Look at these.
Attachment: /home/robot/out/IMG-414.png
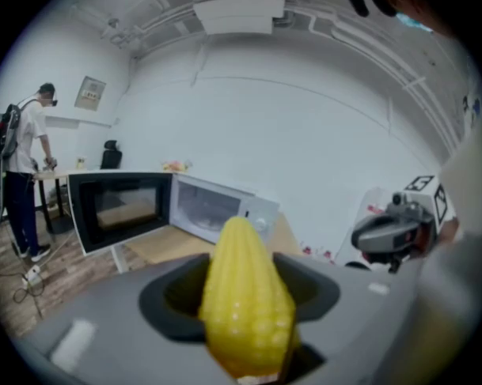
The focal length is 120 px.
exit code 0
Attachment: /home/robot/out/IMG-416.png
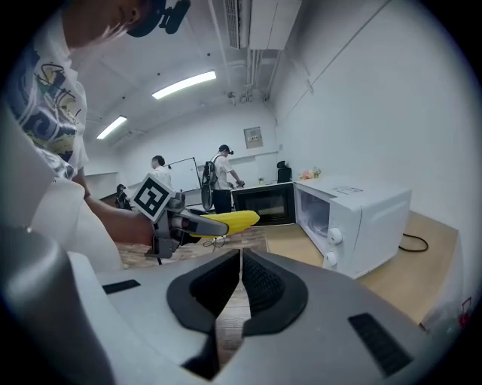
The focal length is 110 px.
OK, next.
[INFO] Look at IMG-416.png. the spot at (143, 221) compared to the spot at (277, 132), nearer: The spot at (143, 221)
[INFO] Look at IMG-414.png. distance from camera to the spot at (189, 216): 52.8 cm
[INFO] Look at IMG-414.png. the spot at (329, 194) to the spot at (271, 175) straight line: 61.7 cm
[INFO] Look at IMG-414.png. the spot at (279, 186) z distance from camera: 112.6 cm
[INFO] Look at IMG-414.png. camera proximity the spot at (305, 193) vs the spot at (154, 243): The spot at (154, 243)
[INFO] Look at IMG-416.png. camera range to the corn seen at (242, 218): 23.7 cm
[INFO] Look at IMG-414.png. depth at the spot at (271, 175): 112.9 cm
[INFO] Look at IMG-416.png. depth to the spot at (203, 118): 285.4 cm
